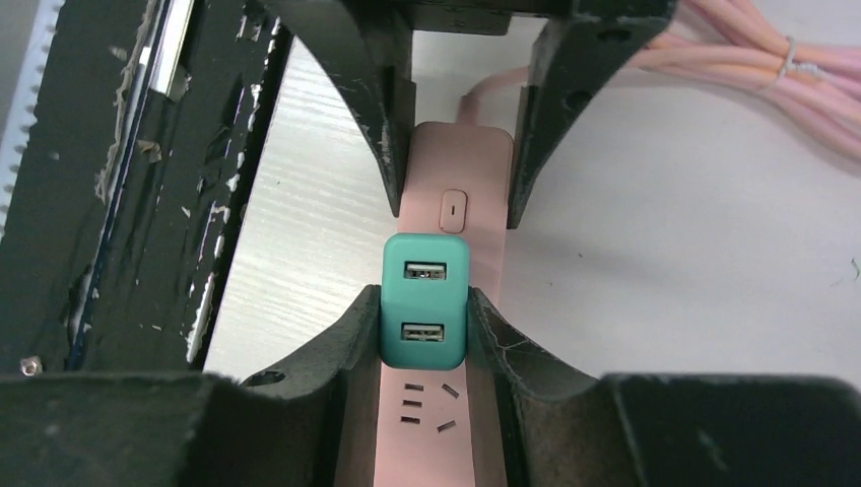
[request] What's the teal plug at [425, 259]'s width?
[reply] 0.024 metres
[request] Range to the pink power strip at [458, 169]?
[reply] 0.181 metres
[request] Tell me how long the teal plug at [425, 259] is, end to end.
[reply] 0.038 metres
